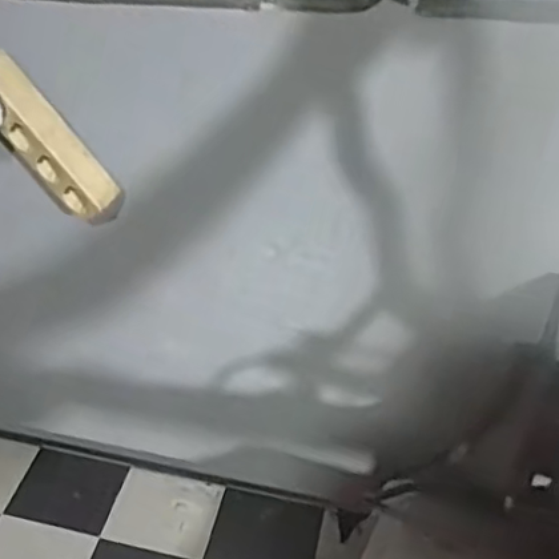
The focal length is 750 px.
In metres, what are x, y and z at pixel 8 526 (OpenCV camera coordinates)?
(-0.361, 0.330, 0.943)

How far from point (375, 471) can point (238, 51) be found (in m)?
0.596

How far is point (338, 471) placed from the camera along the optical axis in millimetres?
1067

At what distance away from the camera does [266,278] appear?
2.990 feet

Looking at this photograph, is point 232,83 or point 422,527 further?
point 232,83

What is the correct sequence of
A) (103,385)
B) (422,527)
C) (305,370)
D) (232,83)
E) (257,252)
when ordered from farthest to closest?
(103,385) > (305,370) > (257,252) > (232,83) > (422,527)

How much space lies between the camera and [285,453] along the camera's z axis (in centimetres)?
107.9

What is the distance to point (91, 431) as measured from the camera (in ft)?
3.673

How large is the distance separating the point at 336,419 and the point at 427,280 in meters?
0.244

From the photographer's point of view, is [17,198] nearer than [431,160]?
No

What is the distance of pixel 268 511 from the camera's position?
0.999 meters

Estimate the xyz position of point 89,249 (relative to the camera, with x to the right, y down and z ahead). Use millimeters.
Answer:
(-246, -39, 952)

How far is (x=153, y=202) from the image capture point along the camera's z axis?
2.885ft

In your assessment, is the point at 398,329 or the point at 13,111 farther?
the point at 398,329

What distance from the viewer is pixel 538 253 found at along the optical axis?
83.3 cm

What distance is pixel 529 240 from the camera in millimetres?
830

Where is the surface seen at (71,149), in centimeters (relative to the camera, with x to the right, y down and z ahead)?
(-23.7, -14.7, 83.8)

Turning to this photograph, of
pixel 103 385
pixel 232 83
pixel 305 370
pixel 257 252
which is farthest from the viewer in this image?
pixel 103 385

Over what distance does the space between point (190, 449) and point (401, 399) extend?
331mm

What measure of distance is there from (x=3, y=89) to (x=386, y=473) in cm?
68.9

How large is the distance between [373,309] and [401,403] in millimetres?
139

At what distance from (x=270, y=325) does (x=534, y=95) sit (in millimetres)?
392

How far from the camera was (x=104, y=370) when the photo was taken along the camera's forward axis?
107.1cm
